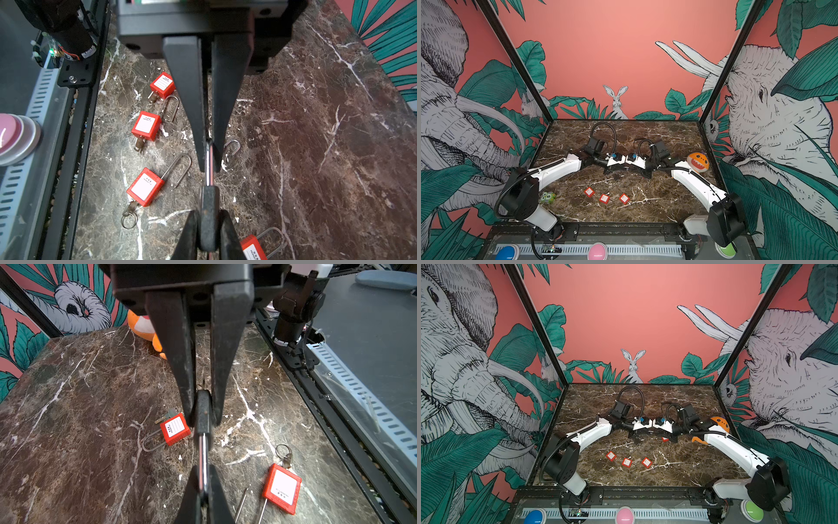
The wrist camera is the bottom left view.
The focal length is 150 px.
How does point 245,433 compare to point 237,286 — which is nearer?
point 237,286

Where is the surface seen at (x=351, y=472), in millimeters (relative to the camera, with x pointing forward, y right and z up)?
(220, 222, -117)

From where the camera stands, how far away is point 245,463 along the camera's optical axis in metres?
0.241

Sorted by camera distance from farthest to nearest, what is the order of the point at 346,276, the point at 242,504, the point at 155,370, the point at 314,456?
the point at 346,276 → the point at 155,370 → the point at 314,456 → the point at 242,504

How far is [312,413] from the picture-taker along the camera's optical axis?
0.278 meters

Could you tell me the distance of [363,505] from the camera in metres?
0.198

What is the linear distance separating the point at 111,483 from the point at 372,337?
0.656m

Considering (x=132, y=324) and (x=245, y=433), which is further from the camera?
(x=132, y=324)

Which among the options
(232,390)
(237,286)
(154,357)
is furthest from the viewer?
(154,357)

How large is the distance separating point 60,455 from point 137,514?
0.195m

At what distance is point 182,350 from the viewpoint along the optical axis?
78 mm

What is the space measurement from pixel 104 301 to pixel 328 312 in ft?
2.488

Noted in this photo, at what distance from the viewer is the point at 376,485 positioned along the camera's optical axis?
20.8cm

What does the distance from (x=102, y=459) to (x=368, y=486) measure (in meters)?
0.425

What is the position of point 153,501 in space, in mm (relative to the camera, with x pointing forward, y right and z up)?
(223, -76, -161)

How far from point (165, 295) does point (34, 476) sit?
391mm

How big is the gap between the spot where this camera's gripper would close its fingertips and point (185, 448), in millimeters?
179

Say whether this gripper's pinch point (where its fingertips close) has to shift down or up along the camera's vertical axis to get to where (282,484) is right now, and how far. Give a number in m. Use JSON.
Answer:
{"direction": "down", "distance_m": 0.073}

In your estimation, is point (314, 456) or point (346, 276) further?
point (346, 276)

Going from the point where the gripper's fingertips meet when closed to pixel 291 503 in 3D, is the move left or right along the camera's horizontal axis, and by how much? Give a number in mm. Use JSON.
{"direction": "right", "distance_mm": 115}

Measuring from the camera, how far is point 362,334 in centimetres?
37.9

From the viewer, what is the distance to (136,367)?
0.397 meters

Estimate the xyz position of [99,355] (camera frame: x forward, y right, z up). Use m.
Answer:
(0.442, -0.315, 0.095)

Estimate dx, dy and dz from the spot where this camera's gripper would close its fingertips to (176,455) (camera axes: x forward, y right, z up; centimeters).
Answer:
(16.5, -4.7, -5.7)

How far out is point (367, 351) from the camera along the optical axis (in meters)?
0.346

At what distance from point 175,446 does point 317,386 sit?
1.045 feet

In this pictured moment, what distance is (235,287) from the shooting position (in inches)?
2.70
